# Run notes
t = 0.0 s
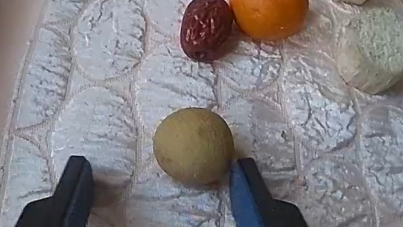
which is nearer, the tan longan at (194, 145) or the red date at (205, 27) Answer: tan longan
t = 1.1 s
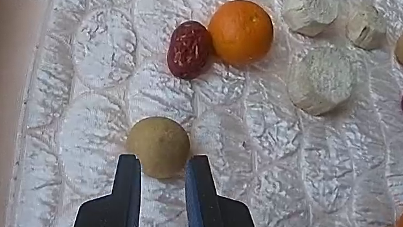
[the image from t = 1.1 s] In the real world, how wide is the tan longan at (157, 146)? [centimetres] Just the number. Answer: 2.6
